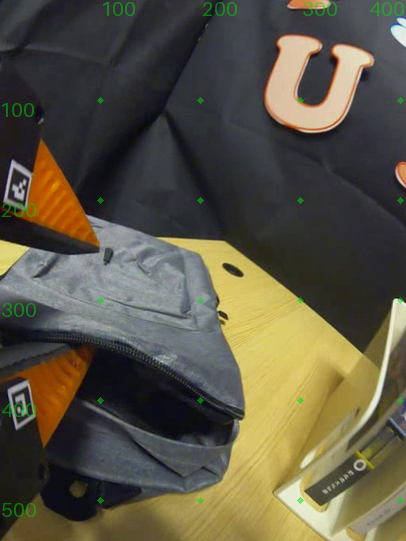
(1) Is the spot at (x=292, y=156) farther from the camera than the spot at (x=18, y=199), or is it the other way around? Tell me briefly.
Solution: Probably the spot at (x=292, y=156).
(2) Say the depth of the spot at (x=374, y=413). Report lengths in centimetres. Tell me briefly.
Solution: About 16.1 cm from the camera.
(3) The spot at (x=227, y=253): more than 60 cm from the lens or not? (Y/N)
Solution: Y
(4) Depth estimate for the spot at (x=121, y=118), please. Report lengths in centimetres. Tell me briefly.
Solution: 70.8 cm from the camera.
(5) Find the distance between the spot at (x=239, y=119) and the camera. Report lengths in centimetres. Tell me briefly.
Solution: It's roughly 68.4 cm from the lens.
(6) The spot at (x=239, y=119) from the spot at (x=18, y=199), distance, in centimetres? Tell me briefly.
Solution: That's roughly 77.4 cm.
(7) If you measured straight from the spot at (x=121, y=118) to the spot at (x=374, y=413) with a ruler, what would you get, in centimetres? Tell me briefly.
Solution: Straight line: 94.5 cm.
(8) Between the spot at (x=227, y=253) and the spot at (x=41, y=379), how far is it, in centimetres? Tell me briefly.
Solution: They're about 65.3 cm apart.
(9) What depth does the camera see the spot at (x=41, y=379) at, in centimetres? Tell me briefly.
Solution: 7.8 cm.
